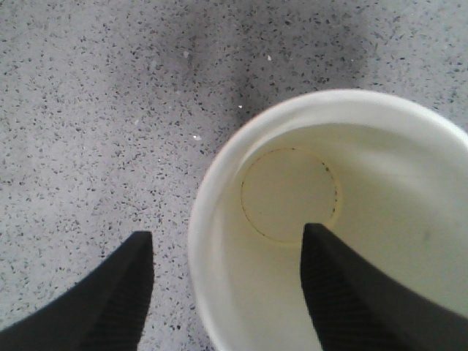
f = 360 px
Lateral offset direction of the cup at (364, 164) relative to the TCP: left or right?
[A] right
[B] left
A
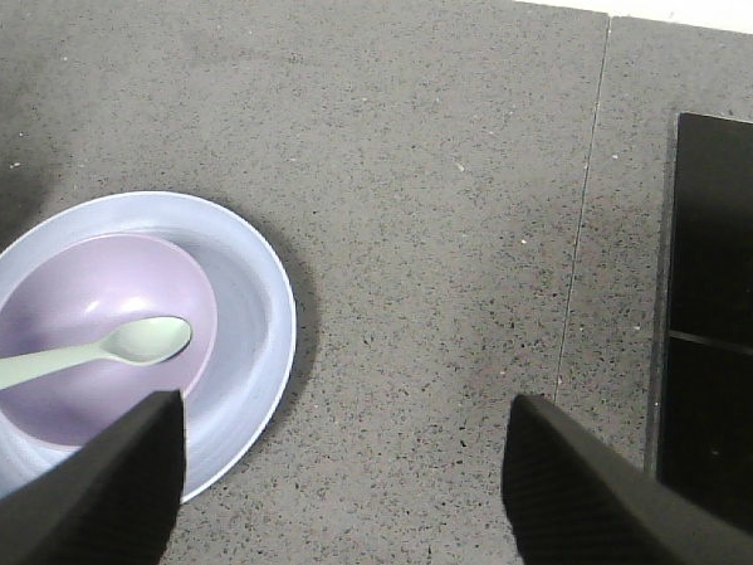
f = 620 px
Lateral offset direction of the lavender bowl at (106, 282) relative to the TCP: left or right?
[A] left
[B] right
A
